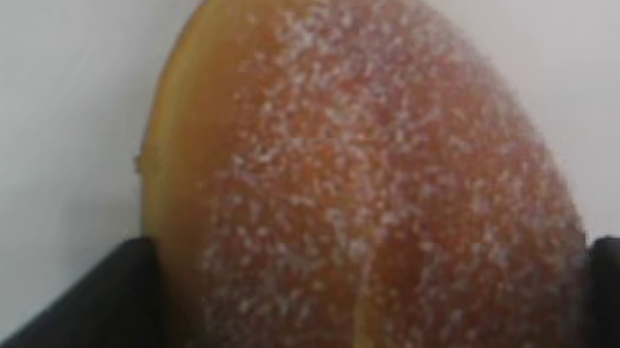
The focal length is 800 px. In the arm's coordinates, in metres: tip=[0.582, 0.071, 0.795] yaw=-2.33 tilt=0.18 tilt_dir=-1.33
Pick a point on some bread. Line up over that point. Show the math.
Bread: at (361, 219)
Where the gripper would land: (375, 297)
Gap right in the image ~ -0.004 m
Gap up in the image ~ 0.021 m
Image right, in the arm's axes = (cos(yaw), sin(yaw)) = (cos(-2.33), sin(-2.33)) = (-0.688, -0.725)
Image up, in the arm's axes = (-sin(yaw), cos(yaw)) = (0.725, -0.688)
Move = gap right * image right + gap up * image up = -0.004 * (-0.688, -0.725) + 0.021 * (0.725, -0.688) = (0.018, -0.012) m
Goal = tip + move = (0.582, 0.071) + (0.018, -0.012) = (0.600, 0.059) m
Length of the move = sqrt(0.018**2 + (-0.012)**2) = 0.022 m
Lined up before moving (within 0.02 m)? 0.022 >= 0.02, so no
